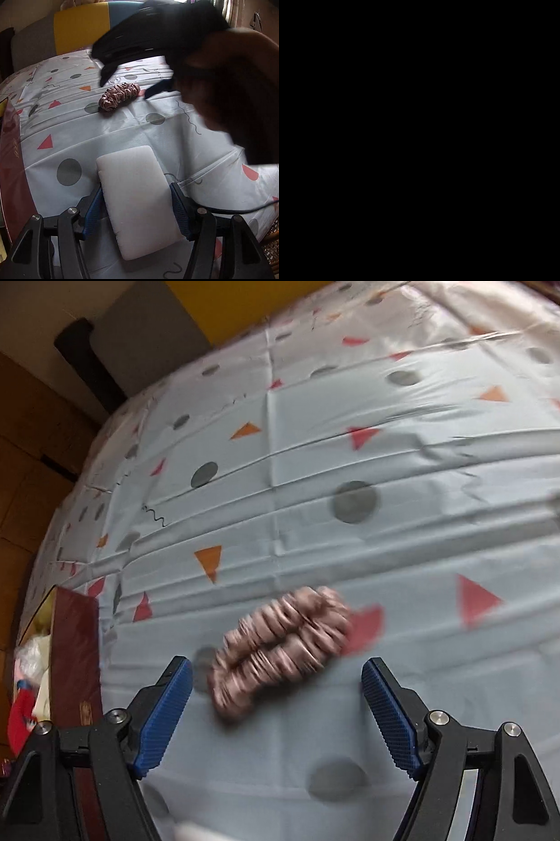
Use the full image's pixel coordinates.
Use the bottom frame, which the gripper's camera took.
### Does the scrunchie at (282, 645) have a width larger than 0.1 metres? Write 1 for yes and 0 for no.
0

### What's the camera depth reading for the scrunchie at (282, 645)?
~0.13 metres.

